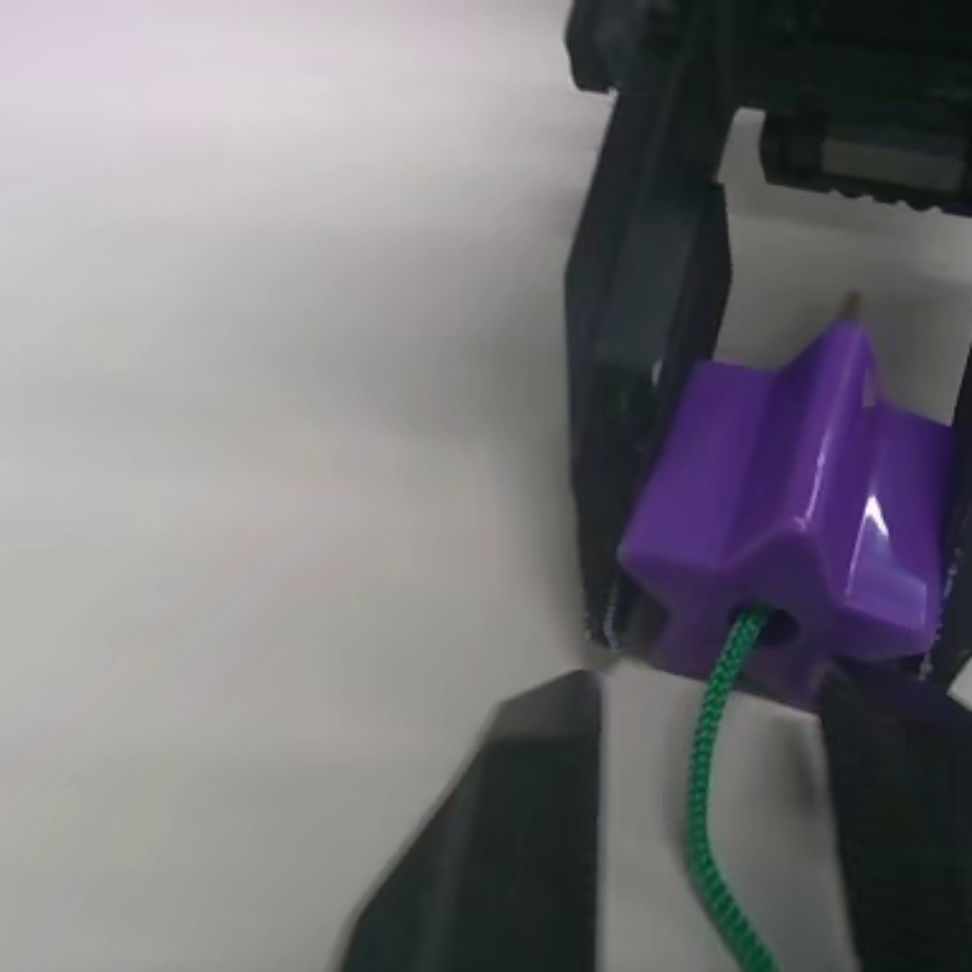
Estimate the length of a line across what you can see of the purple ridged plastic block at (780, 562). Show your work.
Actual size ≈ 3.6 cm
Endpoints: (772, 697), (794, 360)
Size in pixels = sqrt((794 - 772)^2 + (697 - 360)^2) = 338 px
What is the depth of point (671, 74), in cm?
11.1
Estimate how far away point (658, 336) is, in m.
0.10
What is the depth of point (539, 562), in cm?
12.0
